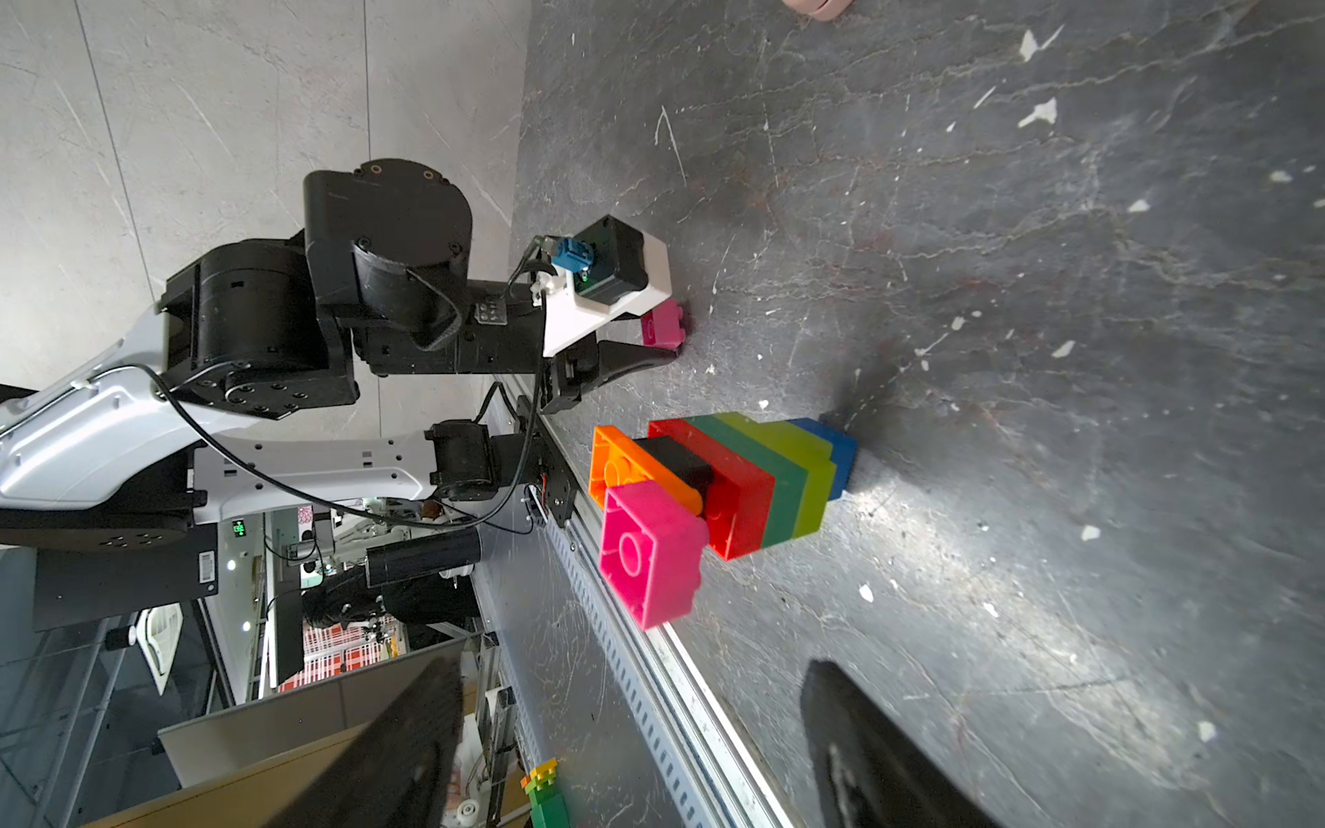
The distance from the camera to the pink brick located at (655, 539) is 15.1 centimeters.
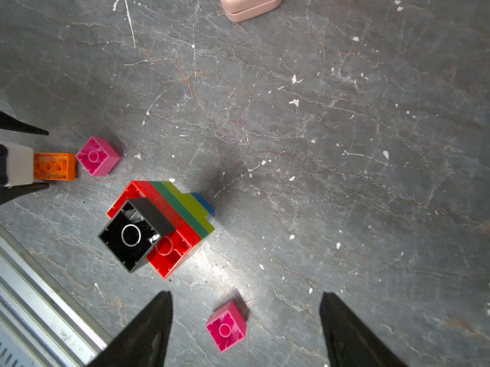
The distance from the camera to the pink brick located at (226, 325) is 22.6 centimeters.
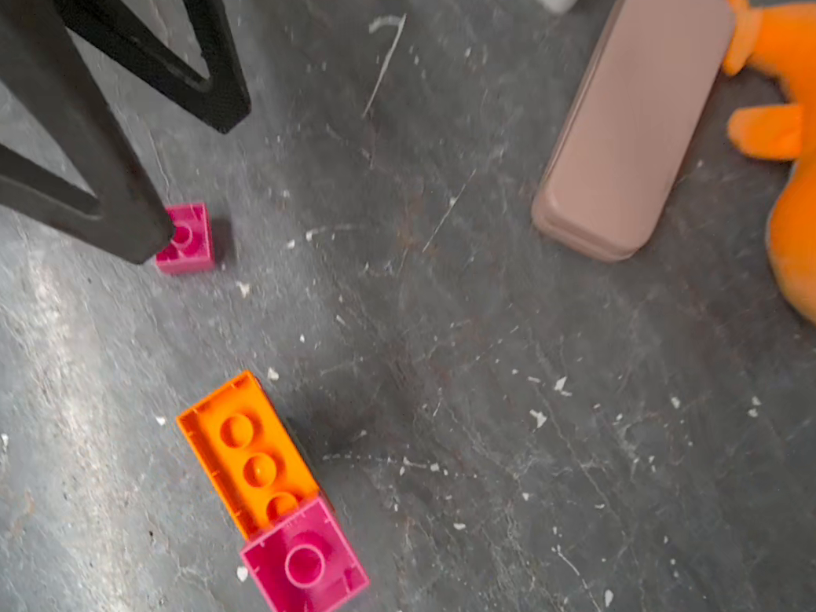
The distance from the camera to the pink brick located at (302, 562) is 17.6 centimeters.
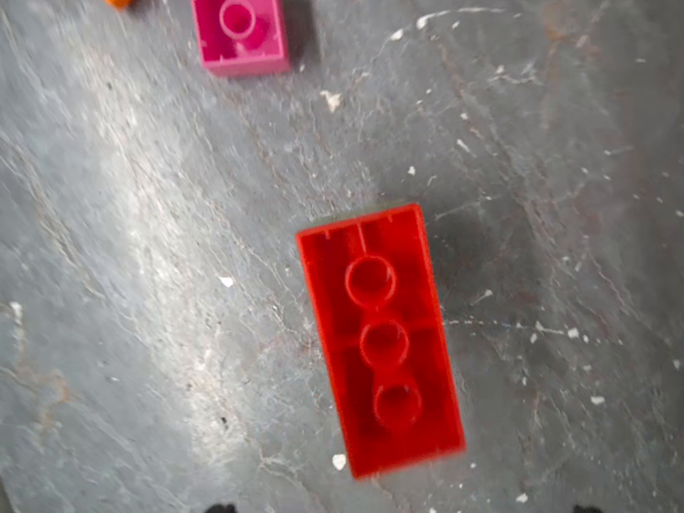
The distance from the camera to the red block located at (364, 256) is 11.7 centimeters.
